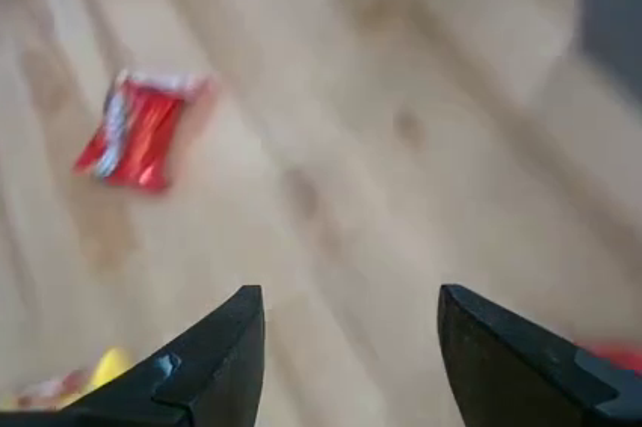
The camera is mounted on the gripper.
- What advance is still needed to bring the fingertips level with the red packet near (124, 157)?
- 0.205m
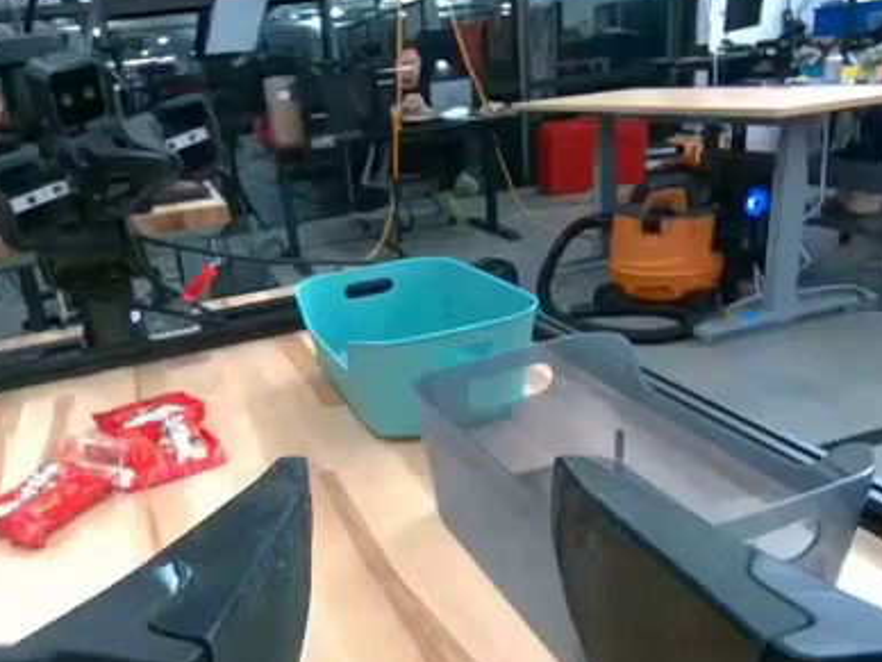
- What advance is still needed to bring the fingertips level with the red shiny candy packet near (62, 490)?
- 0.319m
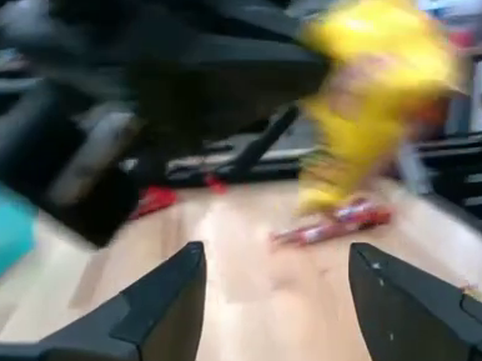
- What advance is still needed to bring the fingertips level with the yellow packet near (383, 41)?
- 0.044m
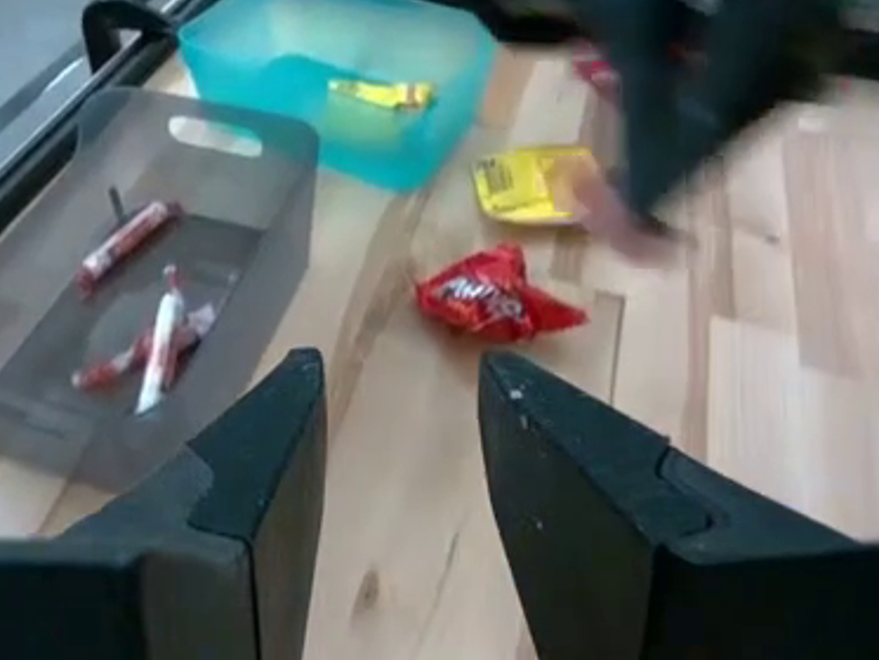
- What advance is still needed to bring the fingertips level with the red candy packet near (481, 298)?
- 0.259m
